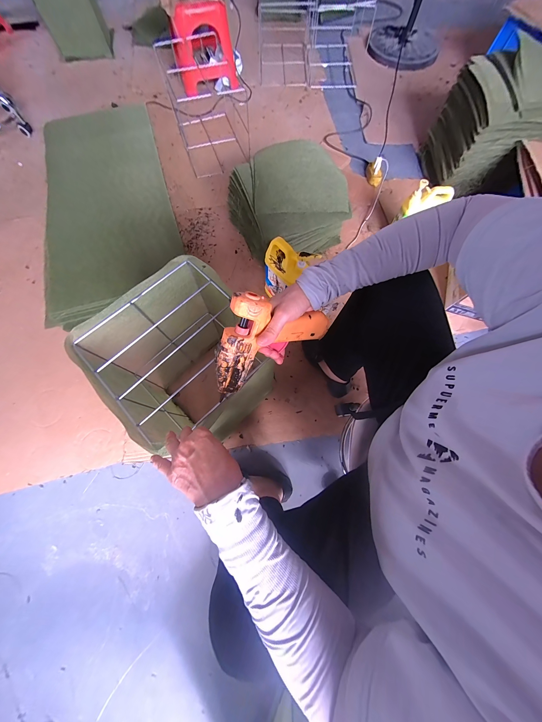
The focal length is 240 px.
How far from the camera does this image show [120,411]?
393 mm

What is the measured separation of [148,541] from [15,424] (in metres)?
0.58

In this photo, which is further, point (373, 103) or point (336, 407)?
point (373, 103)

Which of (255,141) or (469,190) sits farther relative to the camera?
(255,141)

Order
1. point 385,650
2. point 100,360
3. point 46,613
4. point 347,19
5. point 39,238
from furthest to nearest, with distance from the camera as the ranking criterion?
point 347,19
point 39,238
point 46,613
point 100,360
point 385,650

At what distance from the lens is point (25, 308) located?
0.91 m

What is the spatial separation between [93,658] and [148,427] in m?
0.71

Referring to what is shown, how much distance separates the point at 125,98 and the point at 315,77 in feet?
3.42

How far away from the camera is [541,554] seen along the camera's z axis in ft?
0.52

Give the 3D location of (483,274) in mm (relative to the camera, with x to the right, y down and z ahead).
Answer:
(240, -98, 270)

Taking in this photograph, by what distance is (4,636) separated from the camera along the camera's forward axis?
0.63 m

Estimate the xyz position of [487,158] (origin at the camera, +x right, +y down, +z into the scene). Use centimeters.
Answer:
(84.4, -78.9, 93.4)

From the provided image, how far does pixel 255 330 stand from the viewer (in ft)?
1.08

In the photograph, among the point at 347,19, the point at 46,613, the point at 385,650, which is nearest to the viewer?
the point at 385,650

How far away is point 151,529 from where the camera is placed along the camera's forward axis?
0.71m

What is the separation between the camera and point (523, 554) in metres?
0.17

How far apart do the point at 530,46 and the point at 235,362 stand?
1.54 m

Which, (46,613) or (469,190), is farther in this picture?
(469,190)

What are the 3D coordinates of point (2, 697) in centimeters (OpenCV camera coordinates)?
(-66.6, 83.8, 59.4)

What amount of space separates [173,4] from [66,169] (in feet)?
2.81

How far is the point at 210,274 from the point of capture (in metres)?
0.48

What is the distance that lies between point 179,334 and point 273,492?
50.5cm

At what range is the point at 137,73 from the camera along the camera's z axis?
4.202 ft
